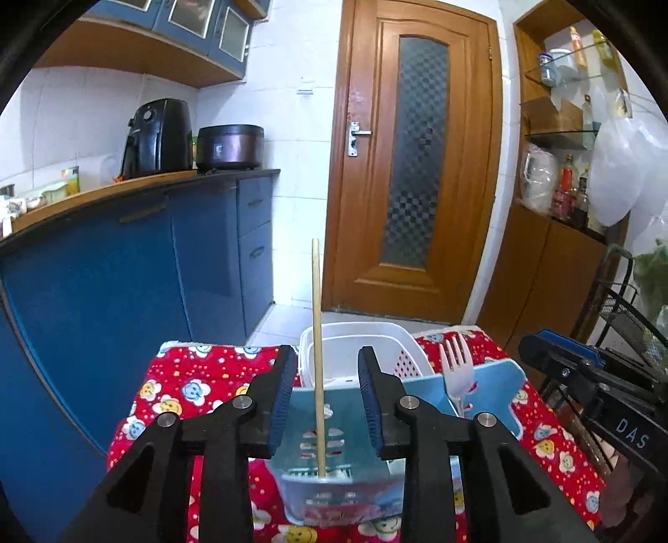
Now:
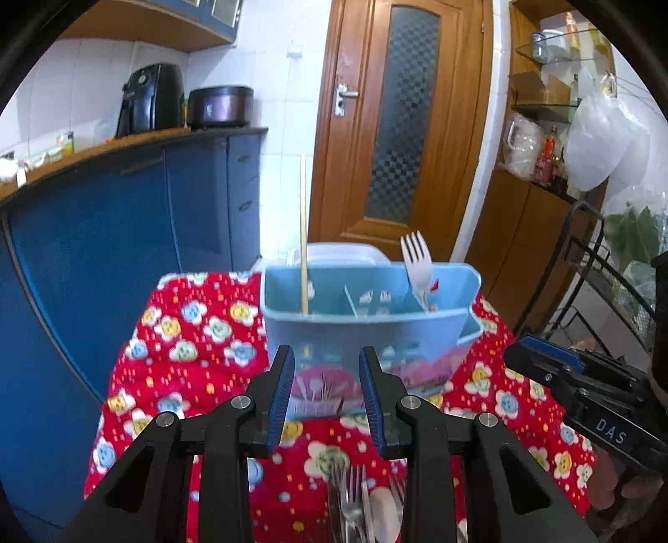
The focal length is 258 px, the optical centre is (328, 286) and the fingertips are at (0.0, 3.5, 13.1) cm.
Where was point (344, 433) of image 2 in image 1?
[362, 541]
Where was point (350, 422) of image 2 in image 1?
[370, 529]
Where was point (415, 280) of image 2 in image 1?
[452, 388]
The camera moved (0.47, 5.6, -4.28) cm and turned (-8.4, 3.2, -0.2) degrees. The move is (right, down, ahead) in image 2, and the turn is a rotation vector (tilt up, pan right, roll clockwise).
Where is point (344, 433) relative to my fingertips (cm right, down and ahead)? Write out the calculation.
Same point in image 1: (362, 541)
Lens distortion: too large to triangulate
Depth ≈ 20.4 cm
Right of the camera ≈ 1.4 cm
Down from the camera ≈ 13.1 cm
From the fingertips = (right, down, depth) - fingertips = (1.4, 13.1, 20.4) - (0.0, 3.5, 13.1) = (1.4, 9.6, 7.3) cm
Between the fingers? no
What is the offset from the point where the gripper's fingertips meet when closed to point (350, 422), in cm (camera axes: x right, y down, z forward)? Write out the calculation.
Same point in image 1: (370, 529)
Lens distortion: too large to triangulate
Depth ≈ 21.5 cm
Right of the camera ≈ 2.1 cm
Down from the camera ≈ 12.6 cm
From the fingertips = (right, down, depth) - fingertips = (2.1, 12.6, 21.5) - (0.0, 3.5, 13.1) = (2.1, 9.1, 8.4) cm
Between the fingers? no
